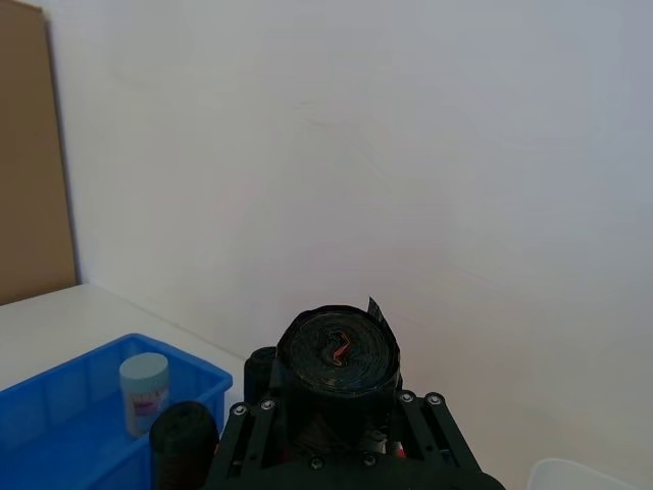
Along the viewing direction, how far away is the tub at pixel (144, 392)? Approximately 42.5cm.
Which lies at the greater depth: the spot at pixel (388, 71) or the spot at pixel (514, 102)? The spot at pixel (388, 71).
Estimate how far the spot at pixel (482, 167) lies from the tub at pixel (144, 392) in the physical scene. Approximately 40.9cm.
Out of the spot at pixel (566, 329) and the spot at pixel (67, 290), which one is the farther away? The spot at pixel (67, 290).
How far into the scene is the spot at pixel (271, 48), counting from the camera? Approximately 46.1cm.
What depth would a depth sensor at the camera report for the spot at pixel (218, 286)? Approximately 60.4cm.
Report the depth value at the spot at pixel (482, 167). Approximately 36.5cm.
